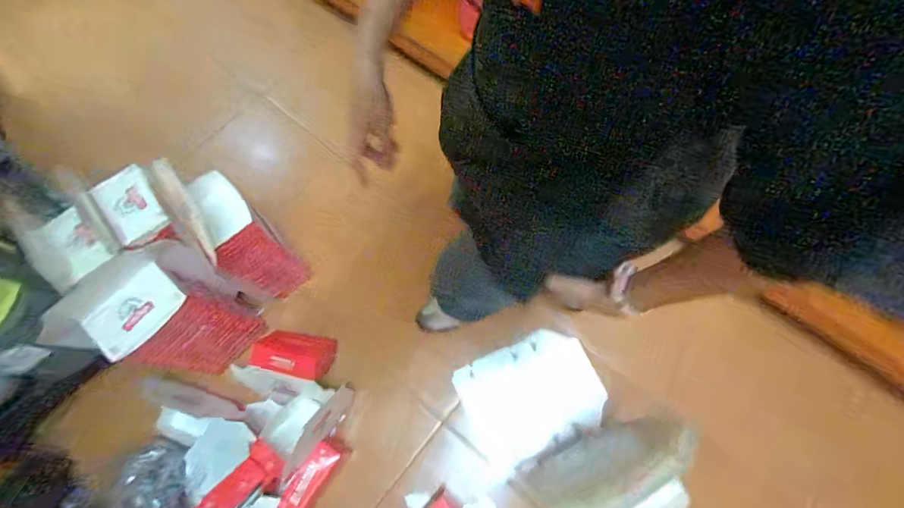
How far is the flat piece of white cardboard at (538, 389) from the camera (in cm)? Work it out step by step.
Endpoints: (471, 441), (598, 376)
Physical size ≈ 38.5 cm
Size in the image = sqrt((598 - 471)^2 + (441 - 376)^2) = 143 px
Focal length ≈ 420 px
Distance from the camera = focal length * physical size / size in the image = 420 * 38.5 / 143 = 113.1 cm
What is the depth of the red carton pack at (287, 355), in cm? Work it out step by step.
Endpoints: (252, 345), (334, 361)
Physical size ≈ 22.1 cm
Size in the image = sqrt((334 - 252)^2 + (361 - 345)^2) = 84 px
Distance from the camera = focal length * physical size / size in the image = 420 * 22.1 / 84 = 110.5 cm
